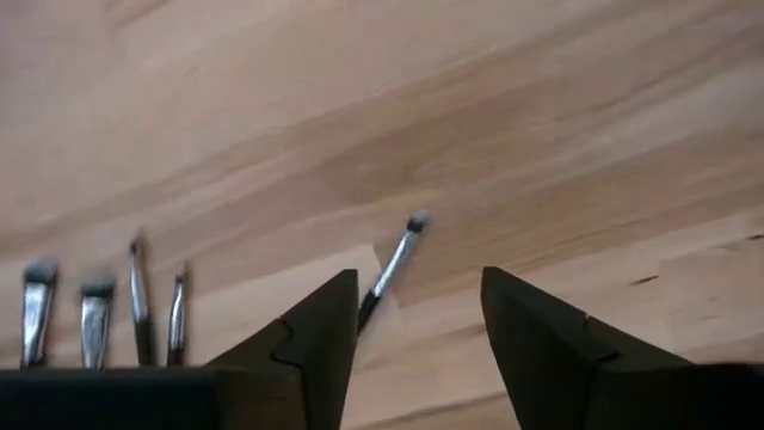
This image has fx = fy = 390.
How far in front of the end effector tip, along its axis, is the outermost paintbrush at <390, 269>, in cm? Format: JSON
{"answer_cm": 4}
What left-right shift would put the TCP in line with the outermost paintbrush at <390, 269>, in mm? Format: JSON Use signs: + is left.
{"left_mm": 10}
